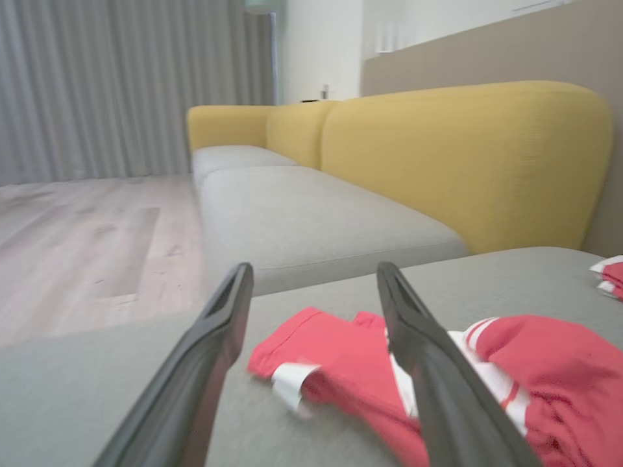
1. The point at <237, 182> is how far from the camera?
Roughly 45.3 in
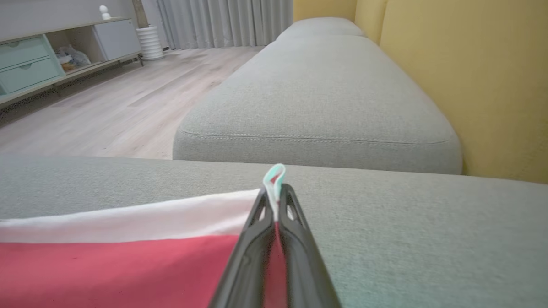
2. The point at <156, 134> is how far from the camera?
Roughly 46.9 in
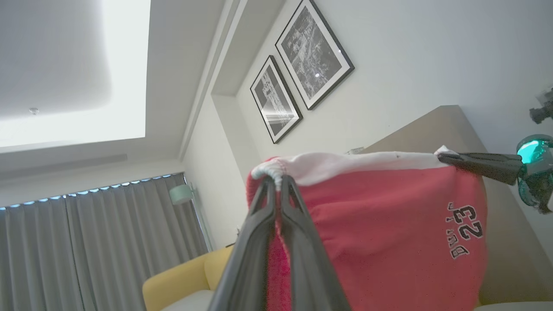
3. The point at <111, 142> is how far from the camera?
Roughly 98.9 in
